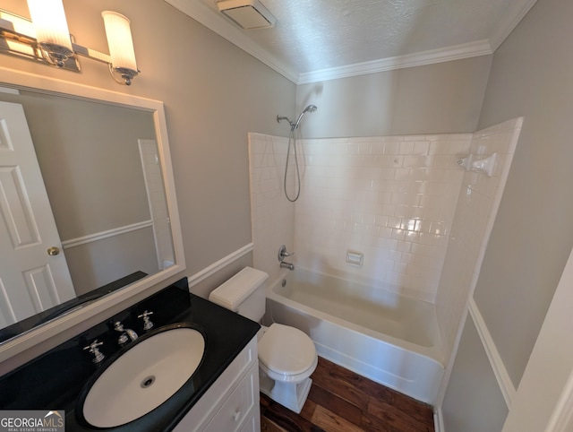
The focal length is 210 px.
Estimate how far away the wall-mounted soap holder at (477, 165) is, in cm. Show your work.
Opposite edges: (457, 162), (495, 162)
Actual size ≈ 23.0 cm
Size in pixels = 495 - 457 = 38 px
Depth = focal length * actual size / size in pixels = 210 * 23.0 / 38 = 127.1 cm
